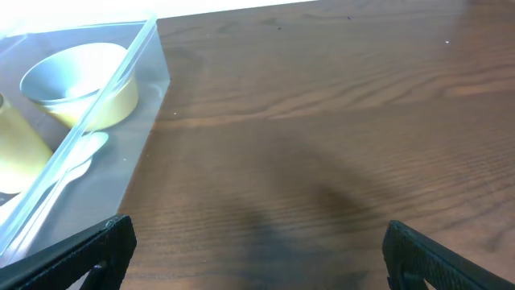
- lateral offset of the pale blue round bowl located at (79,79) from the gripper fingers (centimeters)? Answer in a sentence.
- Lining my fingers up with the pale blue round bowl located at (79,79) takes a sideways move of 23.9 centimeters left.
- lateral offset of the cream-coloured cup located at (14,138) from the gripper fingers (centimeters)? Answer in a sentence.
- Lining my fingers up with the cream-coloured cup located at (14,138) takes a sideways move of 21.4 centimeters left.
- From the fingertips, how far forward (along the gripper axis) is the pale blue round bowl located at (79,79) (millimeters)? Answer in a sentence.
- Ignoring sideways offset, the pale blue round bowl located at (79,79) is ahead of the fingertips along the gripper's pointing direction by 280 millimeters.
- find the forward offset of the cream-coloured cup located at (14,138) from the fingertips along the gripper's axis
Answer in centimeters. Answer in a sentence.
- The along-axis distance from the fingertips to the cream-coloured cup located at (14,138) works out to 13.7 centimeters.
